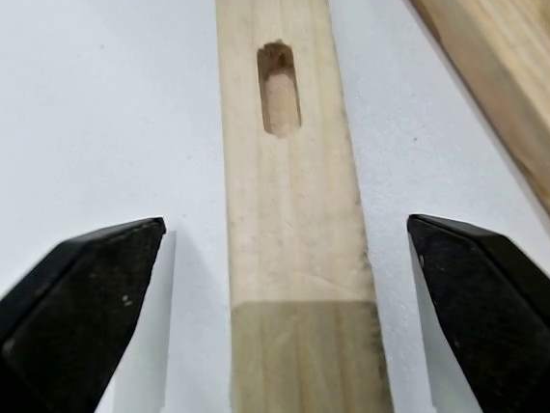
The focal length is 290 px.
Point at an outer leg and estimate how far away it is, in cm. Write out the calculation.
Position in the image: (289, 186)
Opposite edges: (227, 209), (360, 204)
Size in the image = sqrt((360 - 227)^2 + (209 - 204)^2) = 133 px
True size: about 3.7 cm
Depth = focal length * true size / size in the image = 290 * 3.7 / 133 = 8.1 cm
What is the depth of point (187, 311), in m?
0.102
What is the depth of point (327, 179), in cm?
8.0
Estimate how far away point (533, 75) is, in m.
0.087
